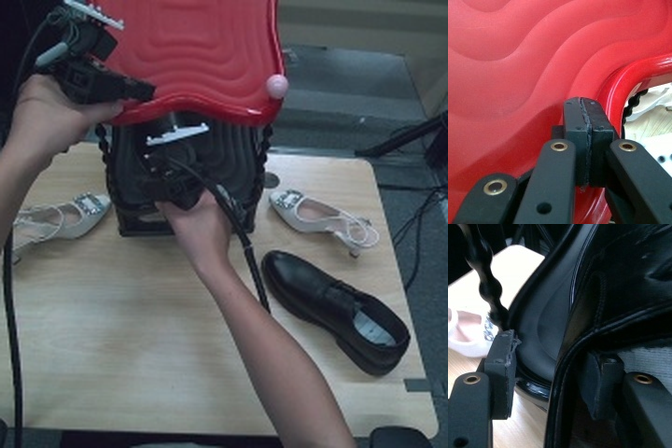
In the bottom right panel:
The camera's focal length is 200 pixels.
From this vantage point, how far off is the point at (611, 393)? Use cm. 8.0 centimeters
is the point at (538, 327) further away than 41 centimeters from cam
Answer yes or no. no
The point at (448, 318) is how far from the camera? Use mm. 287 millimeters
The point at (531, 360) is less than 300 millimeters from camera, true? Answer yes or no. yes
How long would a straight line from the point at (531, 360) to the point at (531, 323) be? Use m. 0.036 meters
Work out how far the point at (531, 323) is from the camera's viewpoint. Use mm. 191 millimeters
